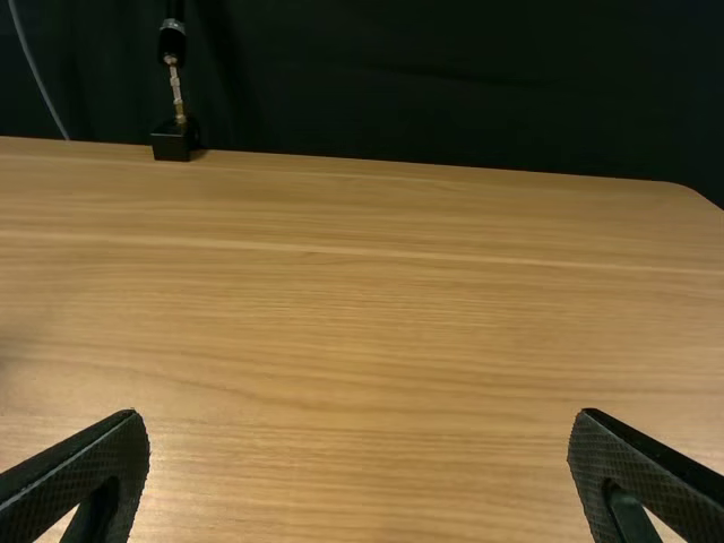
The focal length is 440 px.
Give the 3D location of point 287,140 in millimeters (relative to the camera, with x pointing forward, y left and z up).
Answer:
(699, 107, 212)

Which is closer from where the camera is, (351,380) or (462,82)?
(351,380)

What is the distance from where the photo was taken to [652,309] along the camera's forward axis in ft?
1.232

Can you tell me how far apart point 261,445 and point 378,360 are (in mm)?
98

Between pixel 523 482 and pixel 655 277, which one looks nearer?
pixel 523 482

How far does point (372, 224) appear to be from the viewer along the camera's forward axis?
463mm

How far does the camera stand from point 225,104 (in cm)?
67.5

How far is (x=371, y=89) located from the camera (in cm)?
64.7

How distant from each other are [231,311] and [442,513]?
20.5cm

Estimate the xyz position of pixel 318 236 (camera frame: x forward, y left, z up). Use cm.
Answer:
(43.7, 3.6, 3.6)

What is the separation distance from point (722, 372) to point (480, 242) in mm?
219

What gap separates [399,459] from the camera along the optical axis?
0.249 m

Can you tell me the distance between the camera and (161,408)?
0.871 ft

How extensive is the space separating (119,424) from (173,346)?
0.237m

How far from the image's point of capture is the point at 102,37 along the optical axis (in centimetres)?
63.4

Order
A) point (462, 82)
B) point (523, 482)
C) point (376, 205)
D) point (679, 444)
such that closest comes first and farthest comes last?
point (523, 482), point (679, 444), point (376, 205), point (462, 82)

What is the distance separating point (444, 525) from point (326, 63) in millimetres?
603

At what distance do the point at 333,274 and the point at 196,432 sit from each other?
0.585ft

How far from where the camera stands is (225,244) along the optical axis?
16.34 inches

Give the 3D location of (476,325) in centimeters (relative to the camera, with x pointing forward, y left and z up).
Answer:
(34.6, -9.6, -4.1)

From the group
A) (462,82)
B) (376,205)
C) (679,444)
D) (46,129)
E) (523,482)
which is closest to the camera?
(523,482)

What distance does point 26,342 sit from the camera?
0.989 ft
